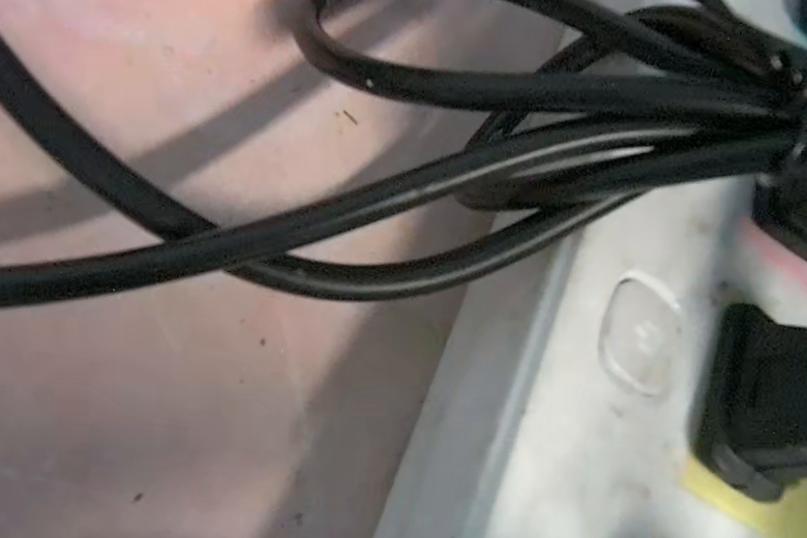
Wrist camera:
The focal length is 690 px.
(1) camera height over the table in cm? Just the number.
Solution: 10.6
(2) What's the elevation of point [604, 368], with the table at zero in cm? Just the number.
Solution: 2.7
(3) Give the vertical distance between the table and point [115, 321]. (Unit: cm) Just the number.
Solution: 0.0
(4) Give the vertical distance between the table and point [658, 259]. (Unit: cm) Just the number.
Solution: 2.7
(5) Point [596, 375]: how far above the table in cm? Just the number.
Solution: 2.7
